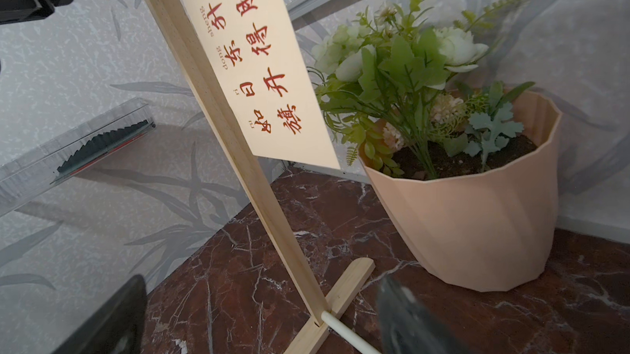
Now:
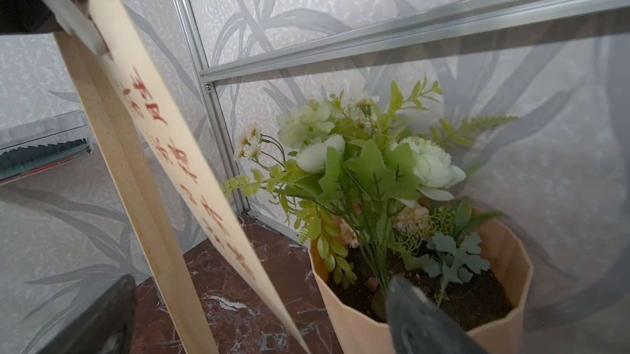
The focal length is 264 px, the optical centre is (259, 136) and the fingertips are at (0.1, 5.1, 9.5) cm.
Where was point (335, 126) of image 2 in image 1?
[365, 40]
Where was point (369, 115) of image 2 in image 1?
[394, 22]
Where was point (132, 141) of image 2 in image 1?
[209, 73]
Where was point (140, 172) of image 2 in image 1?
[218, 97]
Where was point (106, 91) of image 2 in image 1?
[187, 36]
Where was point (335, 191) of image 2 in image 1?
[374, 90]
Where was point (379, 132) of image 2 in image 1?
[405, 32]
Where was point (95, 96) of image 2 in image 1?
[180, 41]
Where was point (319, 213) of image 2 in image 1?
[362, 123]
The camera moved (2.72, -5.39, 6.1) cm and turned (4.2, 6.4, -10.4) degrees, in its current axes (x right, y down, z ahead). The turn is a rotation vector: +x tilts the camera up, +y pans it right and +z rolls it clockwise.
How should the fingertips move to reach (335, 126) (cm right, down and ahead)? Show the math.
Same point in image 1: (365, 40)
Lens distortion: small, but non-square pixels can throw off triangulation
Estimated depth: about 28.4 cm
Right of the camera = (x - centre x) * depth / focal length = (335 - 259) * 28.4 / 264 = 8.2 cm
Down from the camera = (y - centre y) * depth / focal length = (126 - 136) * 28.4 / 264 = -1.1 cm
From the fingertips = (right, down, depth) - fingertips = (8.2, -1.1, 28.4) - (0.1, 5.1, 9.5) = (8.1, -6.2, 18.9) cm
Is that point where the fingertips would close? no
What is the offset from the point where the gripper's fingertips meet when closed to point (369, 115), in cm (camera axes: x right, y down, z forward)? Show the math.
Same point in image 1: (394, 22)
Lens distortion: small, but non-square pixels can throw off triangulation
Estimated depth: about 26.6 cm
Right of the camera: about 11.1 cm
Down from the camera: about -1.9 cm
From the fingertips = (right, down, depth) - fingertips = (11.1, -1.9, 26.6) - (0.1, 5.1, 9.5) = (11.0, -7.0, 17.1) cm
Is that point where the fingertips would close? no
